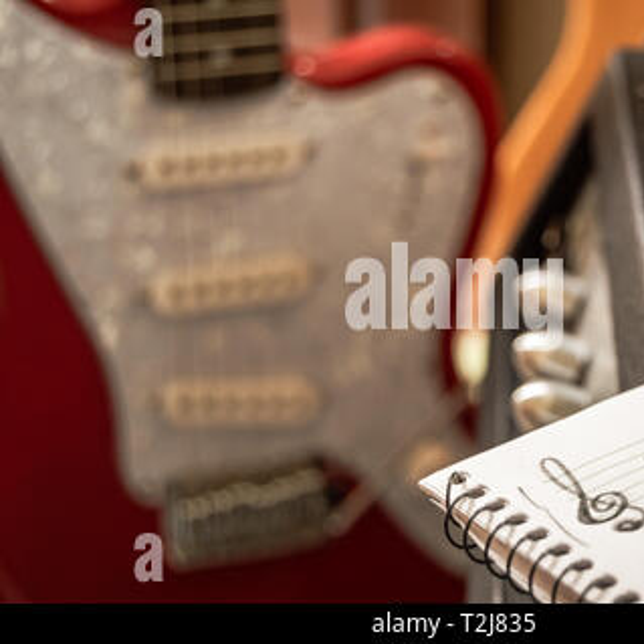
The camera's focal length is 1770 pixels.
Q: Give me a length estimate for the silver metal hardware at pixel (546, 402).
A: 2.4 cm.
Q: distance from camera to the notebook spiral binding?
A: 38.7 cm.
Q: What's the distance to the silver metal hardware at pixel (546, 402) from the camera position?
A: 52.3 cm.
